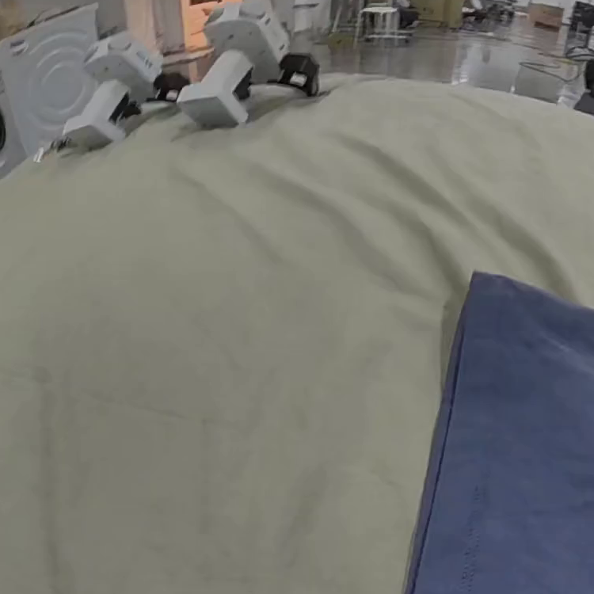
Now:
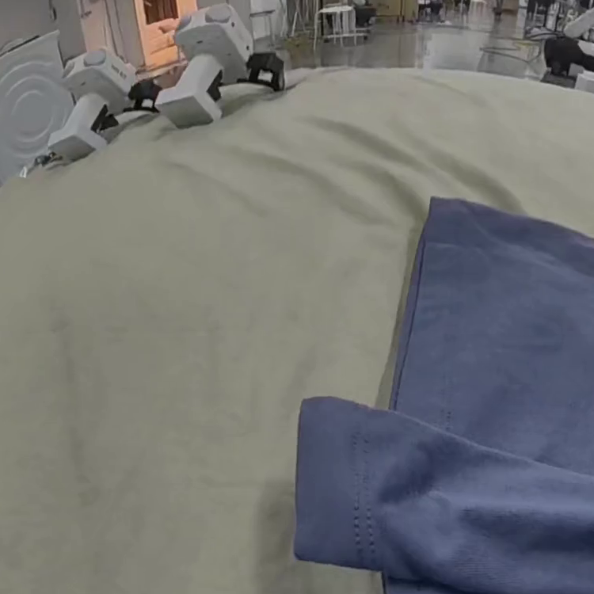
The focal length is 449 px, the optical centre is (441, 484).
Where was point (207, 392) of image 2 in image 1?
[196, 516]
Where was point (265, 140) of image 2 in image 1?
[289, 159]
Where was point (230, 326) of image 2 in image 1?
[225, 424]
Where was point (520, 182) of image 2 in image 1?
[569, 248]
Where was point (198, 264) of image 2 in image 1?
[195, 323]
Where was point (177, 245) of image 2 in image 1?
[175, 290]
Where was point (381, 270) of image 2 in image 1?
[407, 364]
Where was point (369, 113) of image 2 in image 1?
[406, 137]
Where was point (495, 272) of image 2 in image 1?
[538, 380]
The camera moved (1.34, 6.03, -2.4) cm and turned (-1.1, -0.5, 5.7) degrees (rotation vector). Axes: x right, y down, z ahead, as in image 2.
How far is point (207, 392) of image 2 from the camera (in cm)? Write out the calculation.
In image 1: (196, 516)
Lens distortion: too large to triangulate
Depth ≈ 18.3 cm
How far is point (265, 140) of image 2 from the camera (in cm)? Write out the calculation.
In image 1: (289, 159)
Lens distortion: too large to triangulate
Depth ≈ 34.9 cm
